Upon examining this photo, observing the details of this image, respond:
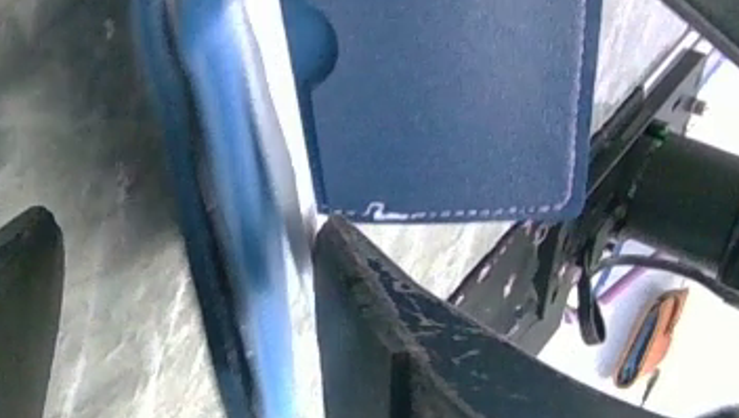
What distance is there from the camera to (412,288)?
11.4 cm

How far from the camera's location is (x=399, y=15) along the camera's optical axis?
0.574ft

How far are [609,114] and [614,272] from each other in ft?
0.528

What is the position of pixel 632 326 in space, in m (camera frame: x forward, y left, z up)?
(0.766, -0.202, -0.090)

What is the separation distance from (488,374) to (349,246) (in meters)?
0.043

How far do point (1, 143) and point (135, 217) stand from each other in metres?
0.044

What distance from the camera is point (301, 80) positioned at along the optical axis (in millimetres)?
182

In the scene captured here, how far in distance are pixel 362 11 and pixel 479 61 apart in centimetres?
2.6

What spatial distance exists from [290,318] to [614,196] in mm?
366

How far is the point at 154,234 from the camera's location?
7.80 inches

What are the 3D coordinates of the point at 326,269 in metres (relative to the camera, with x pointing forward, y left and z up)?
(0.130, 0.007, -0.008)

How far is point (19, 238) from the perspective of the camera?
12.2 cm

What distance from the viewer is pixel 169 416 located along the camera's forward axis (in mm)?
235

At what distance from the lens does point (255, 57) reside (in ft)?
0.447

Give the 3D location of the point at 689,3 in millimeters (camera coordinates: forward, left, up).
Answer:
(228, -76, 50)

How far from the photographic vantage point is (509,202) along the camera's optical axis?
20.5cm

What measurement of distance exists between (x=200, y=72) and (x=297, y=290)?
0.175ft

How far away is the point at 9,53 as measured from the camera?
144 millimetres
